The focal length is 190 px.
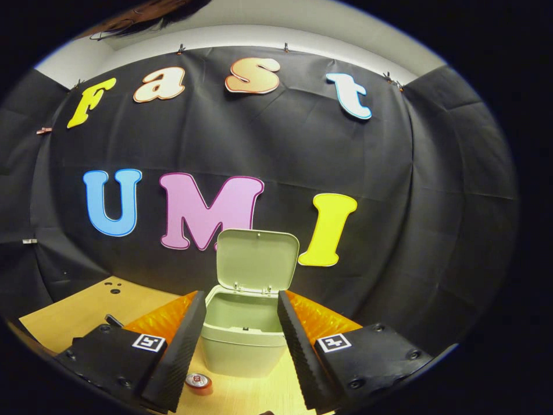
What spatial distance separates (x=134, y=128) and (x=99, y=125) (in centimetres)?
20.7

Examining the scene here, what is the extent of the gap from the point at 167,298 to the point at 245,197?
634 millimetres

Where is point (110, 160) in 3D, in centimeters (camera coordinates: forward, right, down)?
(47.0, -61.4, -21.6)

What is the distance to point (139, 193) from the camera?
51.7cm

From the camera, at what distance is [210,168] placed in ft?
1.776

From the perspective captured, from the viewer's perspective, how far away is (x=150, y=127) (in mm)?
486

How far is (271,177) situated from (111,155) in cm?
61.9

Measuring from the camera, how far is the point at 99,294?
446 millimetres

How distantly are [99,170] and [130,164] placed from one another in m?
0.173

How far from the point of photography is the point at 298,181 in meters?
0.576

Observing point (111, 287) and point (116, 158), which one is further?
point (111, 287)

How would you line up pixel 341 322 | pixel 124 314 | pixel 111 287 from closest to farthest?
pixel 341 322 → pixel 124 314 → pixel 111 287

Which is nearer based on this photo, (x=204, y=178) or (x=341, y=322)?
(x=341, y=322)

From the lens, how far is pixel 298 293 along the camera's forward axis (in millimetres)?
689

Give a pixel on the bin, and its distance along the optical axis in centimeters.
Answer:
[242,342], 24.7 centimeters

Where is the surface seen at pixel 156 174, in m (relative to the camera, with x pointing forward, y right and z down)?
(0.518, -0.392, -0.130)

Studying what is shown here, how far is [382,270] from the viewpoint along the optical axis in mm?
681

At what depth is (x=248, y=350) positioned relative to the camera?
24.9 cm
